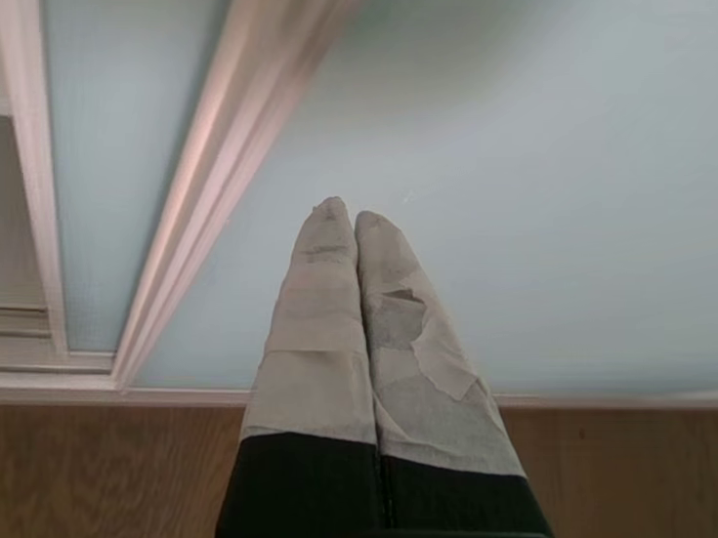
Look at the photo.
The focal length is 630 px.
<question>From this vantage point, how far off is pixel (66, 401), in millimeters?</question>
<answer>788</answer>
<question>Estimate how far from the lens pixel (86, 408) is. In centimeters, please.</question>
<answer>81.7</answer>
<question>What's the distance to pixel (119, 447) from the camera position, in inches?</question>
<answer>32.3</answer>
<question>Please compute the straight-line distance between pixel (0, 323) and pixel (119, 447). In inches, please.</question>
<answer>9.0</answer>
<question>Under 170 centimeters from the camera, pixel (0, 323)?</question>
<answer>yes</answer>
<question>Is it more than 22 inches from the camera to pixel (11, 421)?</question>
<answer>yes</answer>
